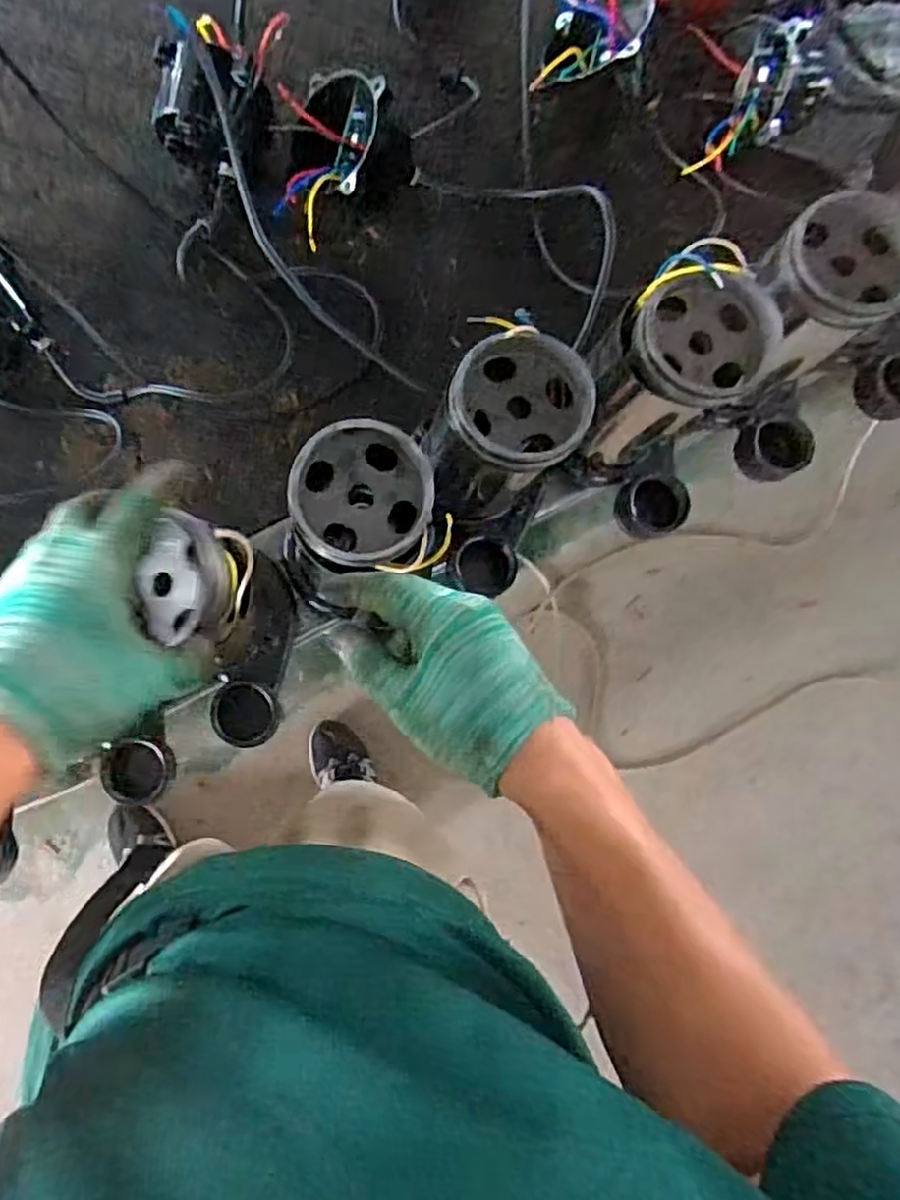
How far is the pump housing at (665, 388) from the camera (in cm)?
55.3
